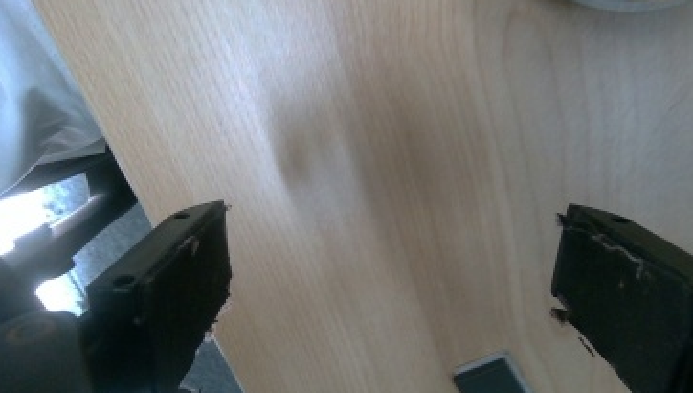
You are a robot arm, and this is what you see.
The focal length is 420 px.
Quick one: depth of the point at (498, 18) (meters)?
about 0.107 m

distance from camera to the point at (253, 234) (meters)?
about 0.137 m

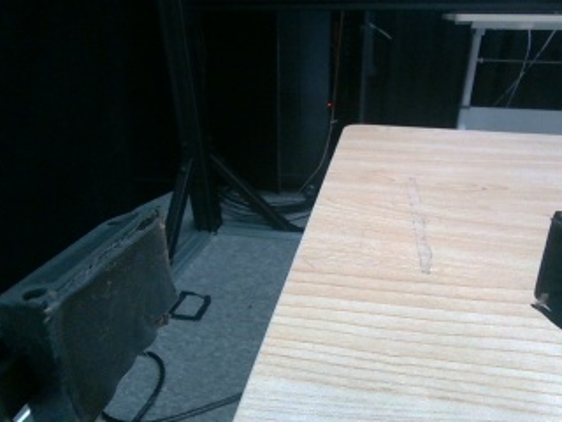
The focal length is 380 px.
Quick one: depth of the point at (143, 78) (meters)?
about 1.146 m

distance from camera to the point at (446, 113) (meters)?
about 1.297 m

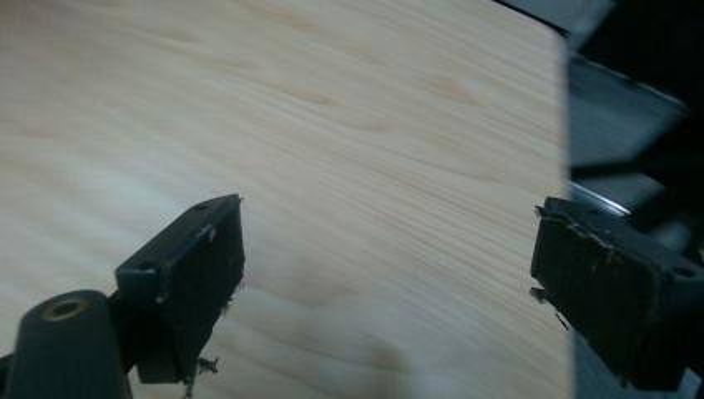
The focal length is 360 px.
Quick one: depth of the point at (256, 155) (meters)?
about 0.158 m

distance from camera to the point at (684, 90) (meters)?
about 1.369 m

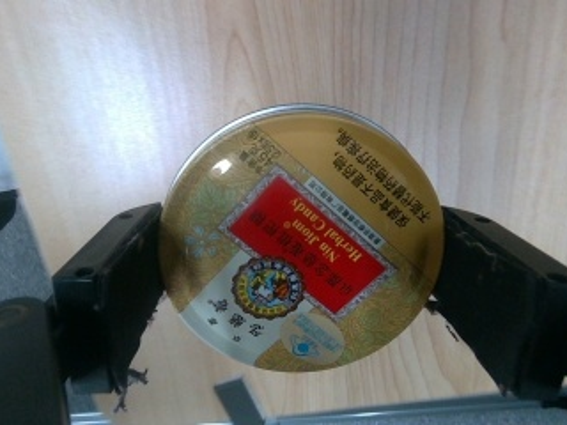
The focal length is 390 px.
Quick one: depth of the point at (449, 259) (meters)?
about 0.093 m

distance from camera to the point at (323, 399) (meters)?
about 0.265 m

